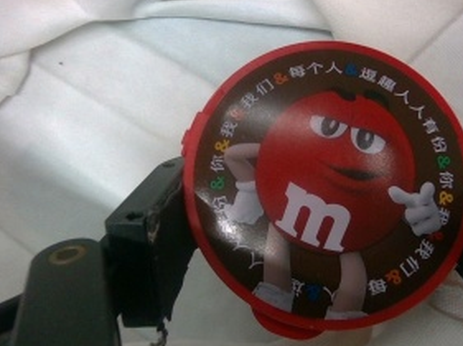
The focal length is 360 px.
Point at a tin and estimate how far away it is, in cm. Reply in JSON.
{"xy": [333, 183], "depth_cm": 8.2}
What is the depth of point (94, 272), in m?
0.060
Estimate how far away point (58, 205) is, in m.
0.158
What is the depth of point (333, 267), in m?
0.079
